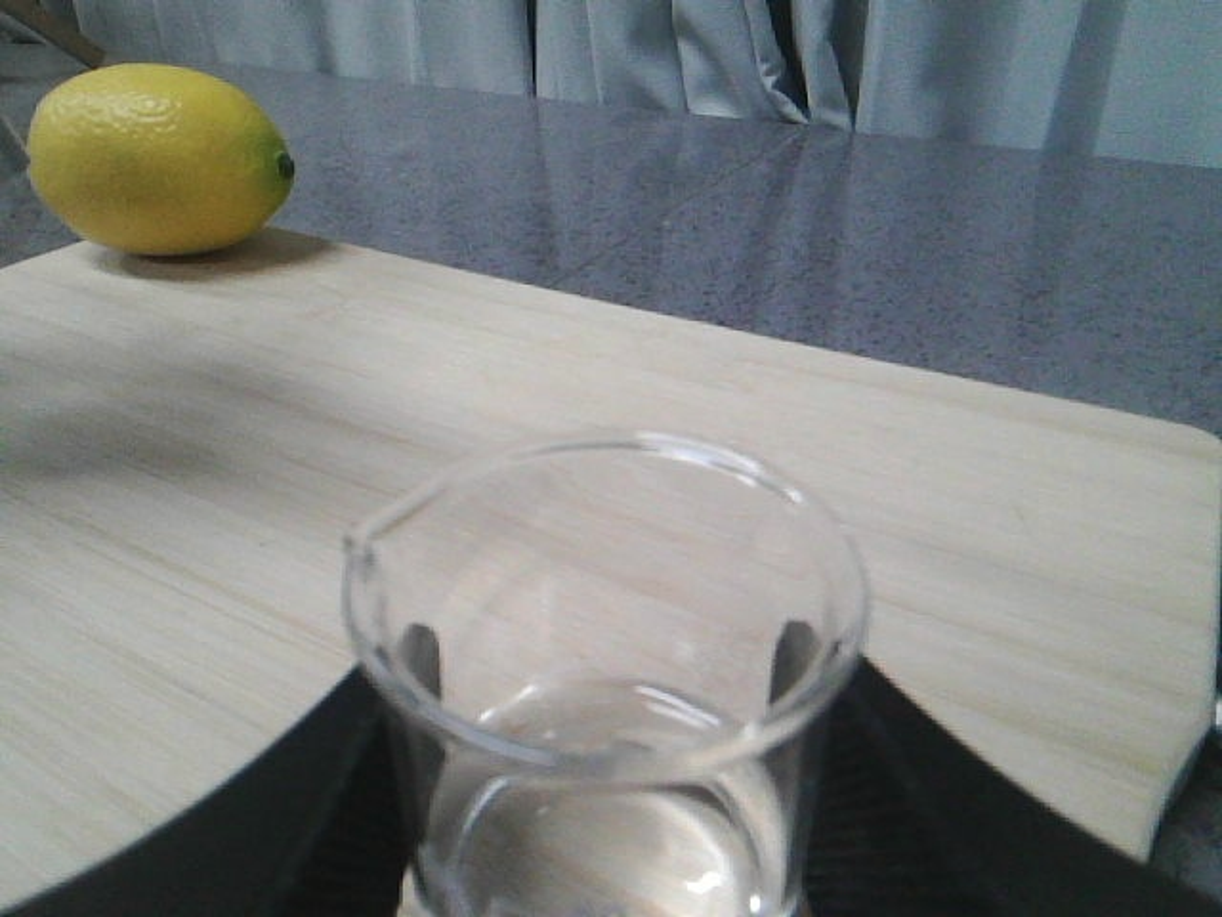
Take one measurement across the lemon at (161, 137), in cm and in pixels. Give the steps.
Physical size ≈ 6.1 cm
Opposite edges: (161, 65), (161, 255)
Apparent size = 255 - 65 = 190 px
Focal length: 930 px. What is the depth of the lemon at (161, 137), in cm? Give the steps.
Depth = focal length × physical size / apparent size = 930 × 6.1 / 190 = 29.9 cm
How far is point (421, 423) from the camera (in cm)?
23.5
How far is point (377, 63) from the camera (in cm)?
73.0
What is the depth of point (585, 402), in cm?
24.2
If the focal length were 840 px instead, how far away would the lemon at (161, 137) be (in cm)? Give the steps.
Depth = focal length × physical size / apparent size = 840 × 6.1 / 190 = 27.0 cm
